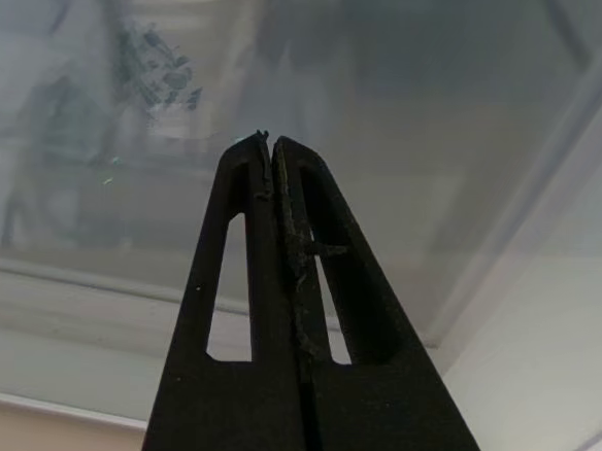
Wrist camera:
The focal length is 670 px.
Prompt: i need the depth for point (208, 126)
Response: 32.0cm

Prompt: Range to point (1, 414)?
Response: 28.5cm

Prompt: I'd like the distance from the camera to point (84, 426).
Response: 28.7cm

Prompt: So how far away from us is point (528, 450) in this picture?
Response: 25.6cm

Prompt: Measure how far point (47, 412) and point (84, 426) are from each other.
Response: 1.7cm

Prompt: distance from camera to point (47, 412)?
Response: 28.7cm

